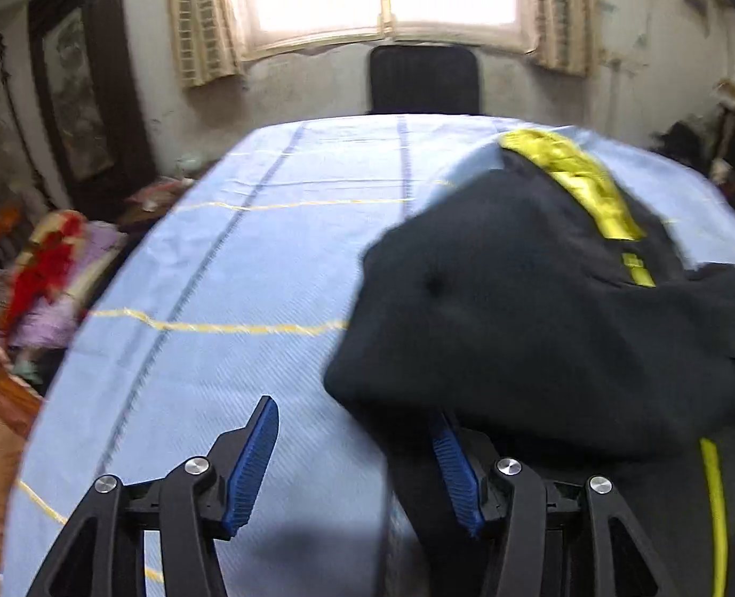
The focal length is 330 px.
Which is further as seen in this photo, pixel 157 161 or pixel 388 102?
pixel 157 161

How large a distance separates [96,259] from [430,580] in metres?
1.438

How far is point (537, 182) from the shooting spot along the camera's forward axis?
0.903 ft

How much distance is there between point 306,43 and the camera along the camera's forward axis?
0.946m

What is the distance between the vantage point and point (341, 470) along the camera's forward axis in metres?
0.131

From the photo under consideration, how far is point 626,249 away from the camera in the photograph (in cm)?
20.6

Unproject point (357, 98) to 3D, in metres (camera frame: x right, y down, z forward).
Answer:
(-0.032, -0.768, 1.090)

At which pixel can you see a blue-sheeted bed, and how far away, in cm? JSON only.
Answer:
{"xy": [246, 276], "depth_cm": 23.3}

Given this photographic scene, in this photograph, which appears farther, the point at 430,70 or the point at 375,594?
the point at 430,70

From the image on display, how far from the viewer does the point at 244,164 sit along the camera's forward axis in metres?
0.397

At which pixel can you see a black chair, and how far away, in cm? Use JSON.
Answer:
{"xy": [425, 80], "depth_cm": 99.3}

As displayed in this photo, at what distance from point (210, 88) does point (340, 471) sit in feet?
4.773

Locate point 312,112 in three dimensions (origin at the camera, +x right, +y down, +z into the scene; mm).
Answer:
(-206, -738, 1134)

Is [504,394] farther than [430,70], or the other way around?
[430,70]

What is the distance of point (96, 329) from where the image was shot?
19.6 centimetres

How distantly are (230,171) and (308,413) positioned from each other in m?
0.355

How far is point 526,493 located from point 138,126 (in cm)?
163.8

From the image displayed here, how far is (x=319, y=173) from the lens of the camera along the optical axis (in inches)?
13.97

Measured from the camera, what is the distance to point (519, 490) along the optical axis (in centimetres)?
6.3
